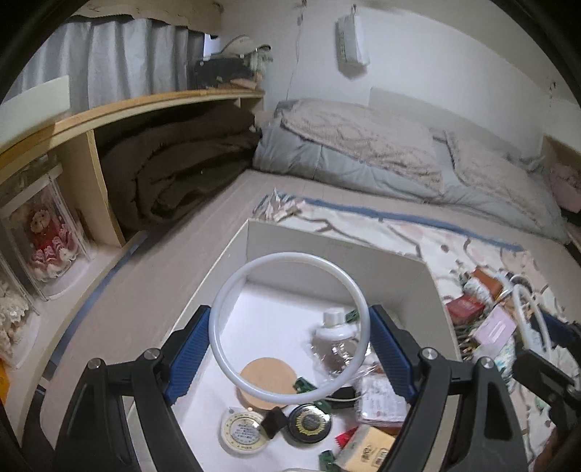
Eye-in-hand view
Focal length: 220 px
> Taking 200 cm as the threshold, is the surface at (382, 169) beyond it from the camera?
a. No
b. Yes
a. No
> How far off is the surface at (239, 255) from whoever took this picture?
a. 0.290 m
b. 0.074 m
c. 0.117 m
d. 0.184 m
a. 0.290 m
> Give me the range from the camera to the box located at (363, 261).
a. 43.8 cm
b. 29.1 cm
b. 29.1 cm
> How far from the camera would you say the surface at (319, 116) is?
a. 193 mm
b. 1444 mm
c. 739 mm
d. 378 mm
c. 739 mm
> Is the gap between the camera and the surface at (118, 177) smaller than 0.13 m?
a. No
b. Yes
a. No
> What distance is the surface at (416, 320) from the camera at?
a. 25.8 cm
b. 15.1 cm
a. 25.8 cm
